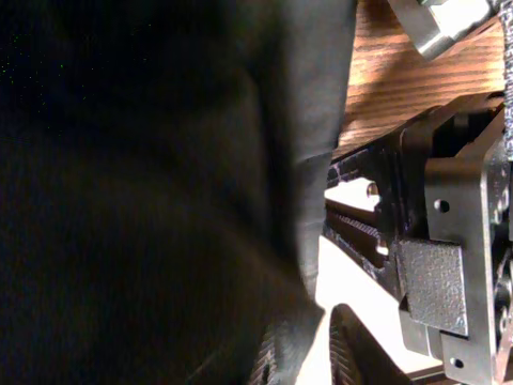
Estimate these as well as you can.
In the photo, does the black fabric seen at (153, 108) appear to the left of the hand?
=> yes
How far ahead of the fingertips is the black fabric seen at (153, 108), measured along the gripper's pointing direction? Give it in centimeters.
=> 6.6cm
